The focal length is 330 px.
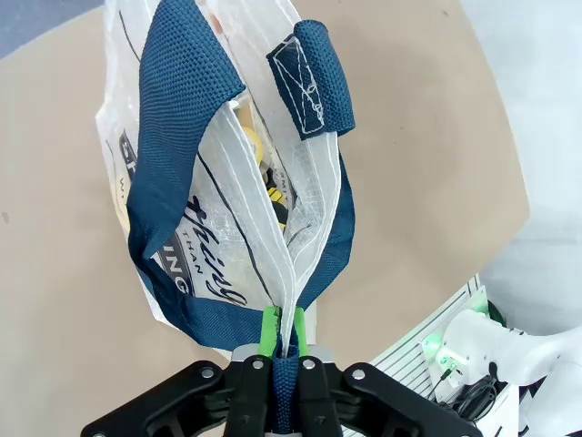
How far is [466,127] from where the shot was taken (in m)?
0.482

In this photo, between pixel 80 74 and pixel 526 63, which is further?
pixel 526 63

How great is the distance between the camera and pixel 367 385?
8.8 centimetres

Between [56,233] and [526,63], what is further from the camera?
[526,63]

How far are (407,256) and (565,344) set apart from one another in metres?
0.345

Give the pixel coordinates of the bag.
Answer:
(173, 109)

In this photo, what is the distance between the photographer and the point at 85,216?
1.030 feet

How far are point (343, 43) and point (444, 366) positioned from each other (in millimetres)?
617

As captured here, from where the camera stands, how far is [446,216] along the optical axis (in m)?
0.481

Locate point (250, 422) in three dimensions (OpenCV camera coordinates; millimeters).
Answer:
(-10, 49, 71)

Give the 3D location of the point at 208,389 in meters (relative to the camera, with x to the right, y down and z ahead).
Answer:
(-0.024, 0.049, 0.087)

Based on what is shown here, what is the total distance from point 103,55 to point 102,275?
0.821 feet

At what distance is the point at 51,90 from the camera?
28.2 cm

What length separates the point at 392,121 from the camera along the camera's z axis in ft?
1.407

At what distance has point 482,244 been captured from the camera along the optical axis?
522 millimetres

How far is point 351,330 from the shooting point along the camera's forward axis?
0.442 m

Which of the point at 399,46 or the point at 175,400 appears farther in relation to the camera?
the point at 399,46

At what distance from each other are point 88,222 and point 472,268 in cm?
58.5
